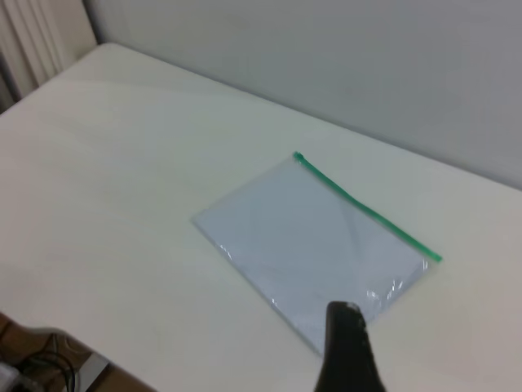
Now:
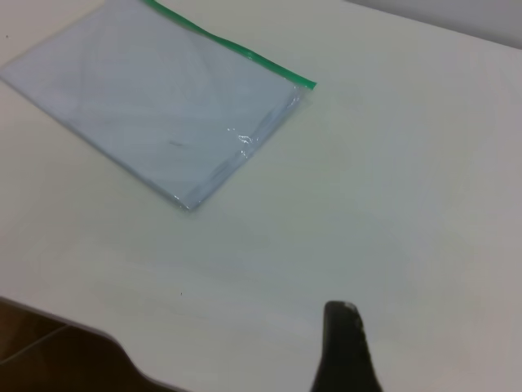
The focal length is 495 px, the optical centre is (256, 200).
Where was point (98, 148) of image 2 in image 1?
[258, 292]
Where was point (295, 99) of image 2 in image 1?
[423, 268]
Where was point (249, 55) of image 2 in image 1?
[386, 223]
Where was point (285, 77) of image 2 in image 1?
[415, 247]
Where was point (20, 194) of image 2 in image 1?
[200, 324]
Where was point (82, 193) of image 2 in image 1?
[244, 329]
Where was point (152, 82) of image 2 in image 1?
[304, 239]
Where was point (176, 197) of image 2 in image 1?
[315, 345]
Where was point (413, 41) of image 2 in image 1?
out of view
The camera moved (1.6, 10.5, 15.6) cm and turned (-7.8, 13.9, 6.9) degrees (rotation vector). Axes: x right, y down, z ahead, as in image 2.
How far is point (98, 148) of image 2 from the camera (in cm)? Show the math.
Same point in image 1: (258, 292)
Lens distortion: small
With the camera's turn undone = (258, 292) rotated by (7.8, -13.9, -6.9) degrees = (144, 231)
Parallax in y = 231 - 148 = 83 px
Pixels from centre = 231 - 200 = 31 px
Depth = (focal length * move down - pixels from centre * move ahead) / parallax = (495 * 10.5 - 31 * 15.6) / 83 = (5197.5 - 483.6) / 83 = 4713.9 / 83 = 56.8 cm
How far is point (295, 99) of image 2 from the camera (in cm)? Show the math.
Same point in image 1: (423, 268)
Lens distortion: small
With the camera's turn undone = (423, 268) rotated by (7.8, -13.9, -6.9) degrees = (299, 186)
Parallax in y = 186 - 99 = 87 px
Pixels from centre = 186 - 200 = -14 px
Depth = (focal length * move down - pixels from centre * move ahead) / parallax = (495 * 10.5 - (-14) * 15.6) / 87 = (5197.5 - (-218.4)) / 87 = 5415.9 / 87 = 62.3 cm
